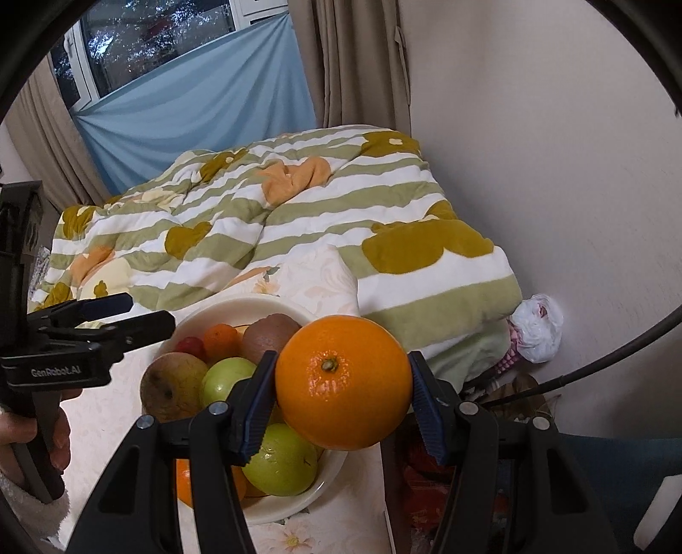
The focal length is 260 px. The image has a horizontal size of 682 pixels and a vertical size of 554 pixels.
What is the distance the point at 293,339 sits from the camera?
0.346 ft

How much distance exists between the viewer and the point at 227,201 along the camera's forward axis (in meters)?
0.70

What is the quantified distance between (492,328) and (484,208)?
0.43m

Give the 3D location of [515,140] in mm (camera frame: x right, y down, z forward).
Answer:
(414, -359, 444)

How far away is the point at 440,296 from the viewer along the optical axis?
0.37 metres

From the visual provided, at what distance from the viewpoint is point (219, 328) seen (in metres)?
0.22

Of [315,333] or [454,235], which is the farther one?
[454,235]

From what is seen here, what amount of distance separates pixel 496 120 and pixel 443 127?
314 mm

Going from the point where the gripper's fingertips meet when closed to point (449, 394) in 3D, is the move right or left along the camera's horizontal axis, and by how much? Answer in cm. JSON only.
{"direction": "right", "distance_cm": 3.6}

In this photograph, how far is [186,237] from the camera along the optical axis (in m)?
0.60

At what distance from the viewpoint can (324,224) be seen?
1.989 ft

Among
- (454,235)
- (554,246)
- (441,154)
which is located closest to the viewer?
(454,235)

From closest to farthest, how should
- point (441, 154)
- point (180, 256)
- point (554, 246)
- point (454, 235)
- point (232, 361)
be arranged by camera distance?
point (232, 361)
point (454, 235)
point (554, 246)
point (180, 256)
point (441, 154)

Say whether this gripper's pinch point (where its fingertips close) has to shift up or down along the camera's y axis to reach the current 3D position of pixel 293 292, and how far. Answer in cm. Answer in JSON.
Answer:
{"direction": "up", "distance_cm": 3.6}

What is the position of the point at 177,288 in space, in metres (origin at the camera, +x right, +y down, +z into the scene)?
(-0.345, -0.006, 0.475)

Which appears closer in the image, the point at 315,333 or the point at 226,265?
the point at 315,333

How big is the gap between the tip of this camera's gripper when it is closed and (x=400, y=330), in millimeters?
270

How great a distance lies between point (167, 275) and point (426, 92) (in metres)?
1.07

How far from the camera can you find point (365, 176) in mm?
686

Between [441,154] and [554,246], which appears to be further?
[441,154]

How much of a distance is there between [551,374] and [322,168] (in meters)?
0.86

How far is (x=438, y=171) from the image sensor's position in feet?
2.99

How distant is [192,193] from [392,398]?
103.8 centimetres

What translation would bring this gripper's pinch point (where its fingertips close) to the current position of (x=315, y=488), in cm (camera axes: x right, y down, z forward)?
(-1.8, 9.4, 0.8)

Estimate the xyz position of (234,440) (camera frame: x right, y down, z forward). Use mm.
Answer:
(-32, 44, 63)

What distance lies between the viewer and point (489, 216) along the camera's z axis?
67.0 centimetres

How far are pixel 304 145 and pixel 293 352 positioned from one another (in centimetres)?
98.5
